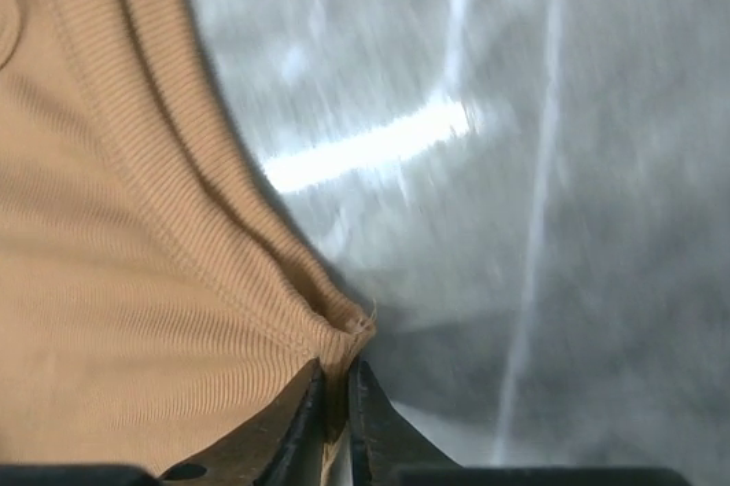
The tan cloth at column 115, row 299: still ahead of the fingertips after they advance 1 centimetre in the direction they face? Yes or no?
Yes.

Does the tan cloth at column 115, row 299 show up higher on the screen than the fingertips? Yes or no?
Yes.

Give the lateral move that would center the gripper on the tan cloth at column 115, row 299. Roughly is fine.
7 centimetres left.

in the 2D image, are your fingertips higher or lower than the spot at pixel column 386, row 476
Higher.

